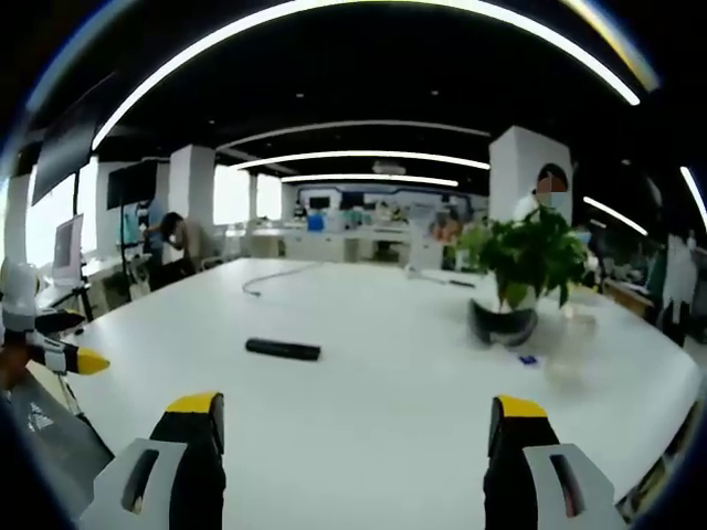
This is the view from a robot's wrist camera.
camera range to the white worktop at 387,398 - 315 millimetres
camera range to the potted plant at 519,271 - 430 millimetres
camera range to the surface at 429,181 - 4755 millimetres
